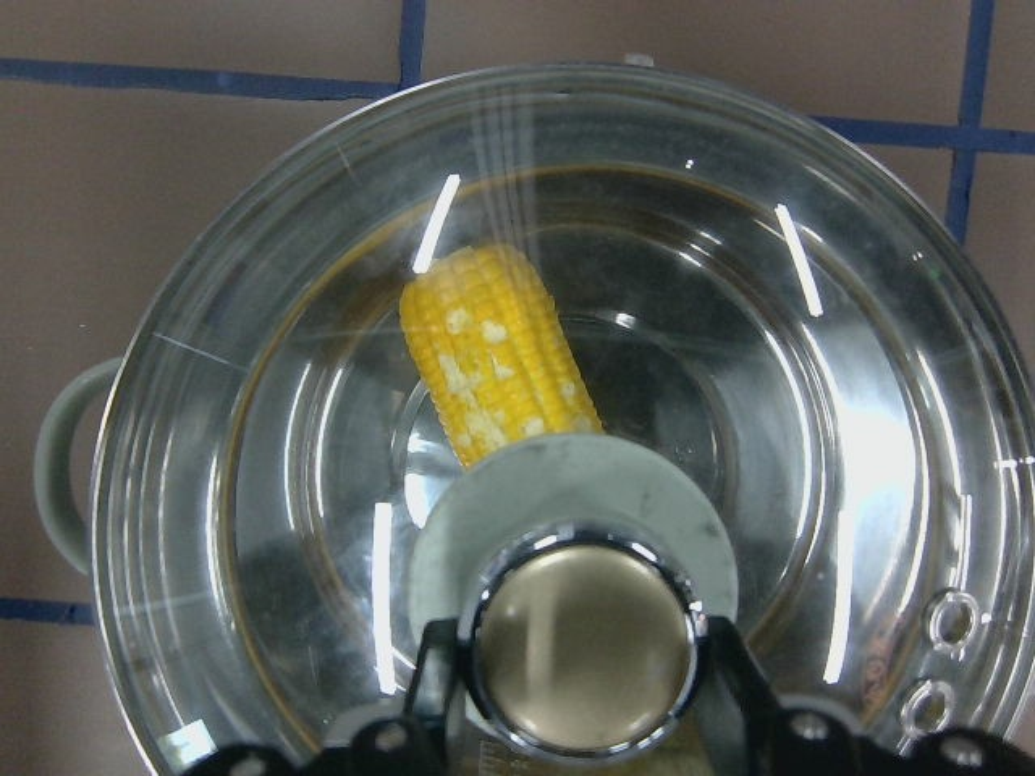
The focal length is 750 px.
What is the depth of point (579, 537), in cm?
13.8
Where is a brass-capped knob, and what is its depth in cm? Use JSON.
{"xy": [581, 639], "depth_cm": 13.4}
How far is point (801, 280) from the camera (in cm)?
21.9
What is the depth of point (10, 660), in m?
0.341
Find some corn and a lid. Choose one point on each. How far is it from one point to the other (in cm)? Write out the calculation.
Corn: at (485, 348), depth: about 23.0 cm
Lid: at (840, 421), depth: about 24.1 cm
Offset in the image plane: about 11.5 cm
Depth offset = 24.1 - 23.0 = 1.1 cm
Distance = sqrt(offset in the image plane^2 + depth offset^2) = sqrt(11.5^2 + 1.1^2) = 11.6 cm
